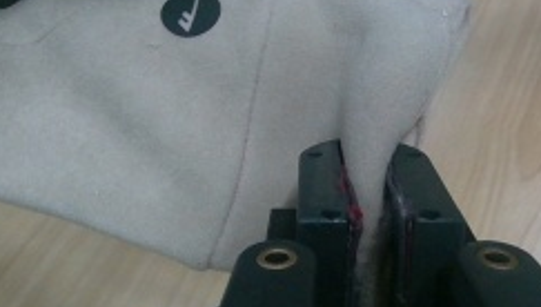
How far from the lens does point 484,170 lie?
0.213m

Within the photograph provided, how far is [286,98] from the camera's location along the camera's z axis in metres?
0.118

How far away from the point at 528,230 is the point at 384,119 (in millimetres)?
137

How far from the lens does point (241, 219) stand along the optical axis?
0.115 m

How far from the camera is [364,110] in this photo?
0.321 feet

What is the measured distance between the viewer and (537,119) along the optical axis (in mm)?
217

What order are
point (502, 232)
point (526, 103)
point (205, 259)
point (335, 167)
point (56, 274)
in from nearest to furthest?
point (335, 167) → point (205, 259) → point (502, 232) → point (526, 103) → point (56, 274)

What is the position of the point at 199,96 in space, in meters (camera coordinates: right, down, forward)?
(-0.018, -0.014, 0.124)

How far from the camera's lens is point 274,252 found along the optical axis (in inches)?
2.89

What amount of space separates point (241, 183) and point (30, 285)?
7.58 inches

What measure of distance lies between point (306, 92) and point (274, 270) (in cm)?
5.8

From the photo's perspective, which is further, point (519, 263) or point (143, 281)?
point (143, 281)

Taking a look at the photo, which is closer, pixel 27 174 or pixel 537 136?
pixel 27 174

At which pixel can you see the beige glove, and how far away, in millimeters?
(67,123), 118 millimeters

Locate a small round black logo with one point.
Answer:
(190, 14)

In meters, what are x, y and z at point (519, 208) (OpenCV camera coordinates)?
(0.108, 0.024, 0.200)

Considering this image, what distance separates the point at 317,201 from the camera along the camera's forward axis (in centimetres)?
8.3

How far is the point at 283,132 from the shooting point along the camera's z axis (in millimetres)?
117
